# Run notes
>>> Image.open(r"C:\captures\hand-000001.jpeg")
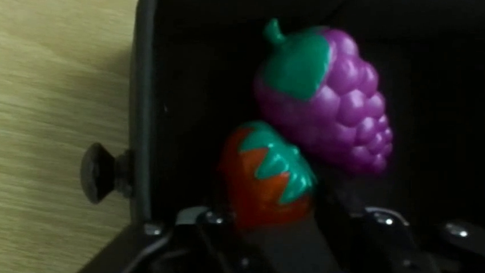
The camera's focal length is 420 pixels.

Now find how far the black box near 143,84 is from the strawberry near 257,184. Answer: about 5.8 centimeters
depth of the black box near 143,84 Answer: about 13.5 centimeters
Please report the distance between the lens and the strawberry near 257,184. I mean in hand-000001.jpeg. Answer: about 16.0 centimeters
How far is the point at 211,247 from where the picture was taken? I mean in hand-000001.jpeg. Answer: about 10.6 centimeters
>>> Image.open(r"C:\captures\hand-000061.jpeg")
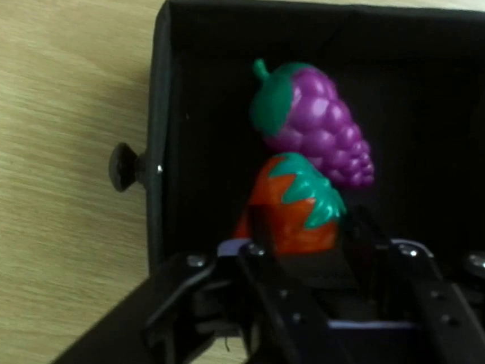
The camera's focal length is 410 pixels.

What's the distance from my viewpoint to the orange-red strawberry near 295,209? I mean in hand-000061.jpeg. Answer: about 16.5 centimeters
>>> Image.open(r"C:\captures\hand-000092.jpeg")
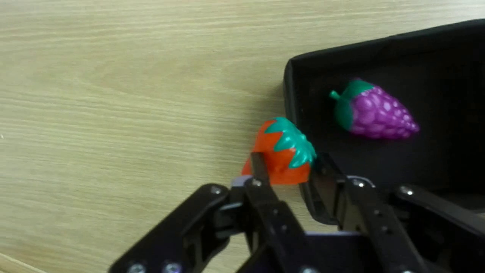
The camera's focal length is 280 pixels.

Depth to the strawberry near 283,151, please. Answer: about 16.1 centimeters
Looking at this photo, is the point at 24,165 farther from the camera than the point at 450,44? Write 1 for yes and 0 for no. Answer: 1
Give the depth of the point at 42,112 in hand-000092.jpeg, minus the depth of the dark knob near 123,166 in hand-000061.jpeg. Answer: 14.0 centimeters
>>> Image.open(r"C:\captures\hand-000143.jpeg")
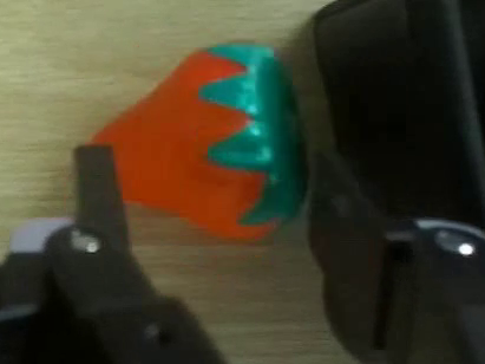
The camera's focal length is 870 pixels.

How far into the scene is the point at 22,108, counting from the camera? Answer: about 21.3 centimeters
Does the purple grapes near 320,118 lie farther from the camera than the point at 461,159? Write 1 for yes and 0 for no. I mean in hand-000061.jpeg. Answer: 0
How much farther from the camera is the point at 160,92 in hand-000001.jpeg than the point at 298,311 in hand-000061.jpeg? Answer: 10.5 centimeters
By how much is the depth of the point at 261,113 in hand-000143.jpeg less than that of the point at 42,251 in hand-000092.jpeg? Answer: 15.3 centimeters
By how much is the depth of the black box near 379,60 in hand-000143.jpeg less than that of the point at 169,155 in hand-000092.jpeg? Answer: 12.2 centimeters
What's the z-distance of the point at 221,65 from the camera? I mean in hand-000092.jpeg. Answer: about 30.0 centimeters
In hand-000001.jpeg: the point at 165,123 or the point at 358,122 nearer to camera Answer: the point at 358,122
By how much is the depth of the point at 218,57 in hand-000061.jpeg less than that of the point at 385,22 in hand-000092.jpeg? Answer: 4.8 centimeters
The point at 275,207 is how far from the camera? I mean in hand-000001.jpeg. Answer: about 16.1 centimeters
